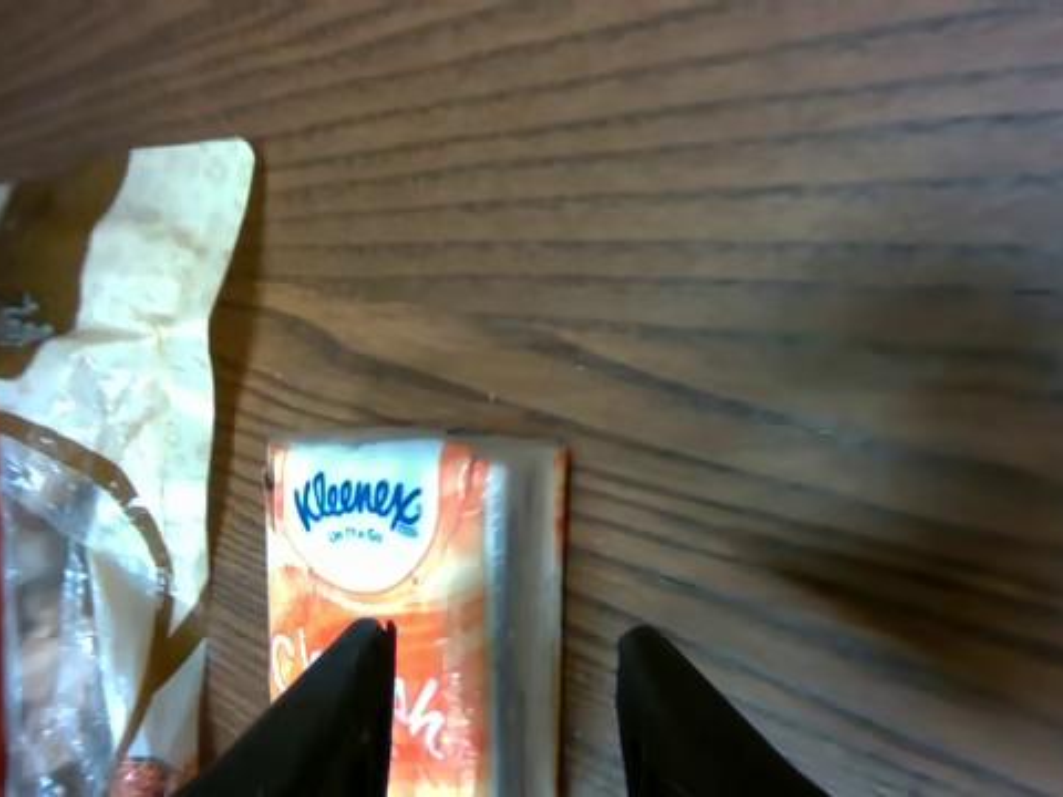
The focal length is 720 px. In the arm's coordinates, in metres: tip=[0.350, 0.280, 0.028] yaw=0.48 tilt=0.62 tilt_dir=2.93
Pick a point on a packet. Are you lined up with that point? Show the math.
Packet: at (413, 512)
Spot straight below the gripper: (611, 586)
Error right in the image ~ -0.022 m
Error up in the image ~ 0.016 m
Image right, in the arm's axes = (cos(yaw), sin(yaw)) = (cos(0.48), sin(0.48)) = (0.887, 0.462)
Image up, in the arm's axes = (-sin(yaw), cos(yaw)) = (-0.462, 0.887)
Move = error right * image right + error up * image up = -0.022 * (0.887, 0.462) + 0.016 * (-0.462, 0.887) = (-0.027, 0.004) m
Target = tip + move = (0.350, 0.280) + (-0.027, 0.004) = (0.323, 0.284) m
Length of the move = sqrt((-0.027)**2 + 0.004**2) = 0.027 m
Lined up (within 0.02 m)? 0.027 >= 0.02, so no
